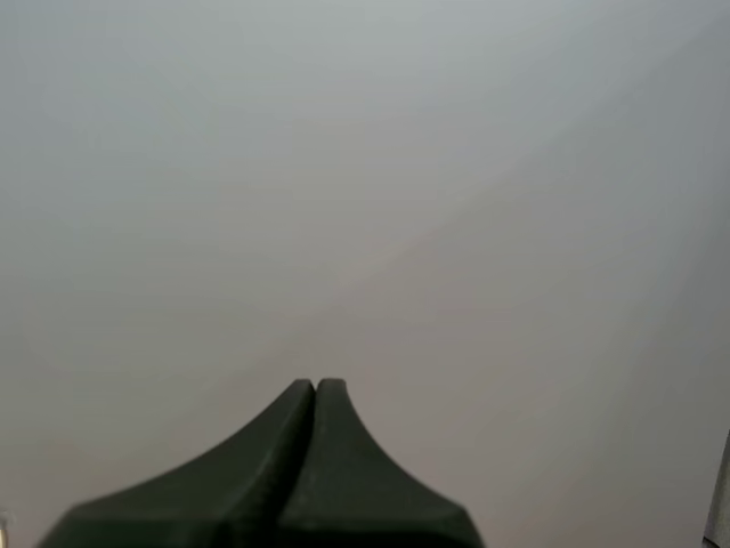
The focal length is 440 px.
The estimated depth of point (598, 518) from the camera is 47.7 cm.
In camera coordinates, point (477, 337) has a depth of 40.4 cm.
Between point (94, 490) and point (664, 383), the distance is 57.1 cm.
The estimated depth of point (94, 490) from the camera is 42.9 cm.
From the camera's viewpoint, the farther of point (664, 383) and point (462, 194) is point (664, 383).
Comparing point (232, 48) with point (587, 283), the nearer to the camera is point (232, 48).
